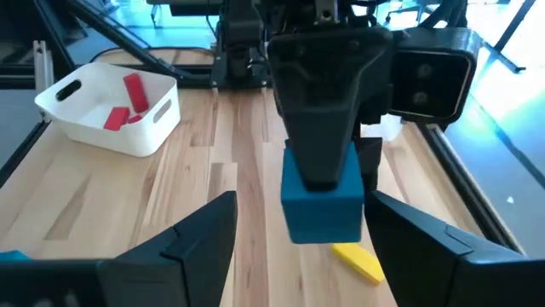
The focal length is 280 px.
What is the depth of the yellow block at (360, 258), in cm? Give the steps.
True size ≈ 2.9 cm
Opposite edges: (353, 268), (366, 251)
Size in pixels = √((366 - 353)² + (268 - 251)²) = 21 px
Depth = focal length × true size / size in pixels = 280 × 2.9 / 21 = 38.7 cm
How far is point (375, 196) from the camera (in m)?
0.097
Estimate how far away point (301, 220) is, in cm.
10.6
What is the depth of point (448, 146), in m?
0.512
